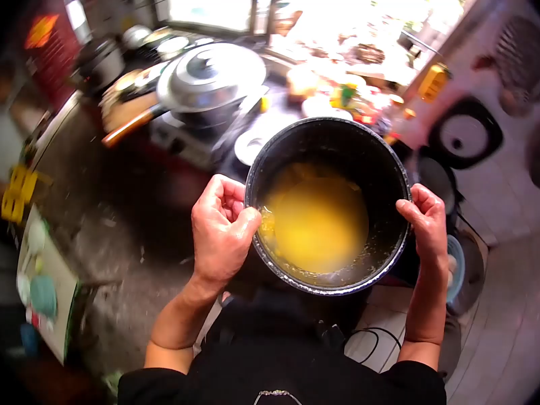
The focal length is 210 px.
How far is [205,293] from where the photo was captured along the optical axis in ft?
0.664

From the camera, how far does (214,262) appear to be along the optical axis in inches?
7.60

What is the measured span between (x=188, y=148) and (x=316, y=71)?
1.779 ft

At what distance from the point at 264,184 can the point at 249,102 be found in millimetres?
420

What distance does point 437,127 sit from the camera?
504mm

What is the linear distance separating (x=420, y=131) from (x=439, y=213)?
0.521 metres

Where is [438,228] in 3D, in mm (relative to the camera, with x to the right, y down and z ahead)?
(226, 37, 210)

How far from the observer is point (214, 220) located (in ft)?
0.661

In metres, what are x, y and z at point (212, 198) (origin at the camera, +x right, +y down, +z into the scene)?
(-0.060, -0.004, 0.208)

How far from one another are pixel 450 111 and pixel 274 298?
1.049m

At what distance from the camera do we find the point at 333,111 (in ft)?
2.198

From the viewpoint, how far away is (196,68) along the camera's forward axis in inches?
20.24

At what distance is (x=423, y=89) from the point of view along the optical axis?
466 millimetres

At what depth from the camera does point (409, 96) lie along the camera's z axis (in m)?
0.550

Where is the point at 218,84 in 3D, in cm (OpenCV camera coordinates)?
(-16.0, -35.3, 54.0)

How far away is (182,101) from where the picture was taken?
528 millimetres
